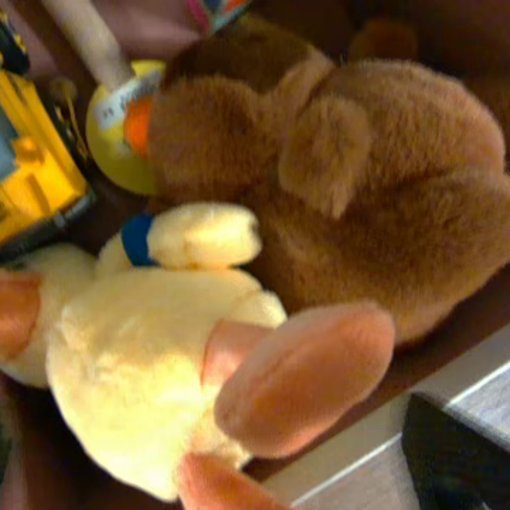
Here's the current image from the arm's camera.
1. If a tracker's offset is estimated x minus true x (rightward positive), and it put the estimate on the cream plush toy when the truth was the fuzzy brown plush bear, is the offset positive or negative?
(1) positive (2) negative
2
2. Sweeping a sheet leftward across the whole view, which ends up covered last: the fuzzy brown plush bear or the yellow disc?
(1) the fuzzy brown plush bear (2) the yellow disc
2
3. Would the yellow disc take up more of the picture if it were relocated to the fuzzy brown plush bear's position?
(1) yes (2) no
1
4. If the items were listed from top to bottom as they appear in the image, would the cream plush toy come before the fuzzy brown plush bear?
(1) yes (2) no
2
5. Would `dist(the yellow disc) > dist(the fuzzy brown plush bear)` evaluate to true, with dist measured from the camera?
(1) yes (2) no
1
